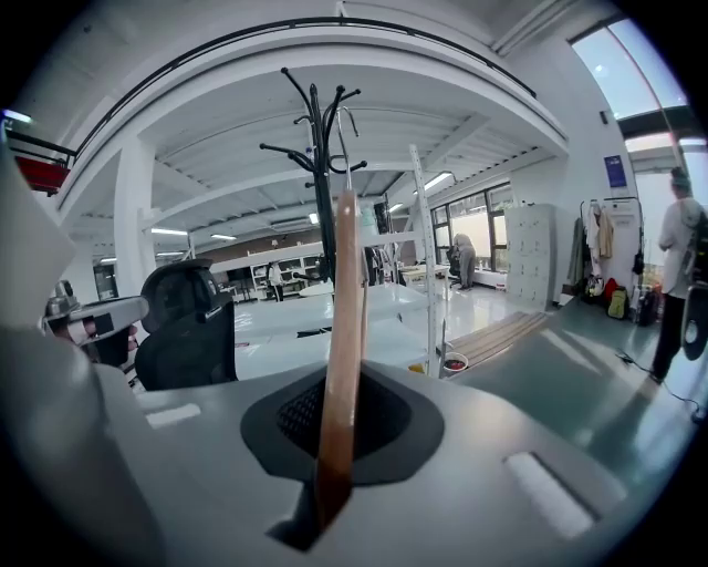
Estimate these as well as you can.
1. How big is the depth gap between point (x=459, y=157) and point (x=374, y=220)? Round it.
1.4 metres
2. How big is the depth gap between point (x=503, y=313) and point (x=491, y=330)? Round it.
0.4 metres
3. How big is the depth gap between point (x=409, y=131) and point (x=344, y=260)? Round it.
1.6 metres
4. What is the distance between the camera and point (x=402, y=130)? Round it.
1.7 metres
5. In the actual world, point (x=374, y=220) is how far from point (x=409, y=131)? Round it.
1.9 metres
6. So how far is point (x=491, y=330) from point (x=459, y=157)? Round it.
3.0 metres
